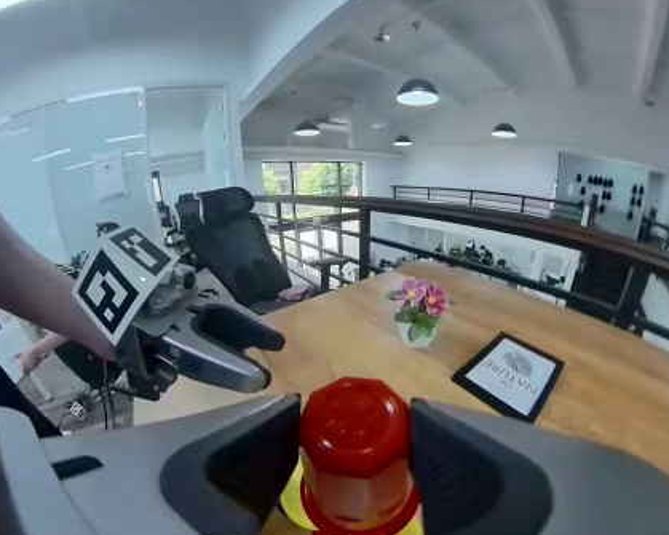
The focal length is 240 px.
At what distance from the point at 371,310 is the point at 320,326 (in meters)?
0.142

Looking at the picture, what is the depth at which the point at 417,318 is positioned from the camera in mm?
401

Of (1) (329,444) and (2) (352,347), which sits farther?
(2) (352,347)

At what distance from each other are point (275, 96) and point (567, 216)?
6.685m

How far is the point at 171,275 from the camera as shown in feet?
0.715

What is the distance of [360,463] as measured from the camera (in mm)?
71

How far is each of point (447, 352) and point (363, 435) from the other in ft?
1.419

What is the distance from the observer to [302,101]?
4813mm

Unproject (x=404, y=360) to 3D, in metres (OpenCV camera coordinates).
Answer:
(0.133, 0.177, 0.429)

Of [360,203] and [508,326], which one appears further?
[360,203]

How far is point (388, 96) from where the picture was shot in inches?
181.09

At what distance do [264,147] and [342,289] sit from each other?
529.9 cm

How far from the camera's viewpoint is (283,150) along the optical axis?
522.4 cm

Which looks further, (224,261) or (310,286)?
(310,286)

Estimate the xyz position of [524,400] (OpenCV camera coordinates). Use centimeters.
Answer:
(30.3, 21.2, 28.7)

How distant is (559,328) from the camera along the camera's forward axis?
0.449 m

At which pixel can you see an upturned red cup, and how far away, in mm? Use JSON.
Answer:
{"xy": [356, 457], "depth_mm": 72}

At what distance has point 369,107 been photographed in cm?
522.7
